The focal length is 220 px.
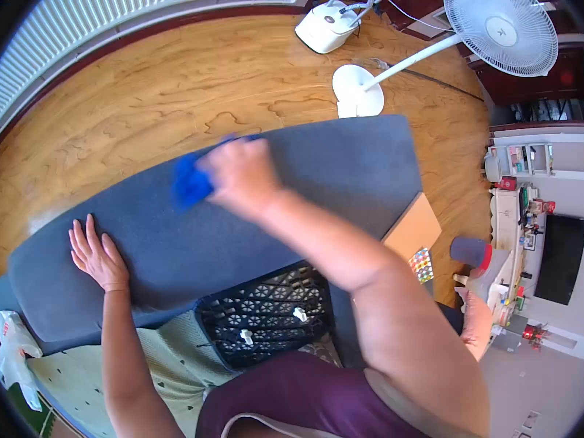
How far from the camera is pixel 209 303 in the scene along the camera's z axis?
51.3cm

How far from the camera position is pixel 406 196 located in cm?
48.4

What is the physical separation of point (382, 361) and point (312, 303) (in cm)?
48.5

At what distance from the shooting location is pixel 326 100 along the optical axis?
43.58 inches

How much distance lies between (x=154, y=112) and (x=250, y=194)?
0.884 meters

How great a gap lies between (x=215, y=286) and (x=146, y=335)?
34.2 centimetres

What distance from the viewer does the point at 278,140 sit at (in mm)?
386

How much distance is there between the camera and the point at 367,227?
1.454ft

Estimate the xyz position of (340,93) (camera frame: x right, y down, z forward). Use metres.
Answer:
(0.276, -0.732, 1.128)

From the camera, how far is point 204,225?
0.345 metres

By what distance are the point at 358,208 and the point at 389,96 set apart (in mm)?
1326

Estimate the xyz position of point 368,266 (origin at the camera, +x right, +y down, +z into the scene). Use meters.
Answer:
(0.104, 0.065, 0.291)

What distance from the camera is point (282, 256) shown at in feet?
1.365

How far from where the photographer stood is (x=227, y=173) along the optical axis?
0.309 m

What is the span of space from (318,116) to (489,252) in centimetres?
212.6

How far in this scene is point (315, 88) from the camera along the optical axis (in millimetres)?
1090

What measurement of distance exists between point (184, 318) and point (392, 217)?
59.8 centimetres

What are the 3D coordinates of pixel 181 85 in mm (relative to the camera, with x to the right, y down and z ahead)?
(-540, -646, 845)
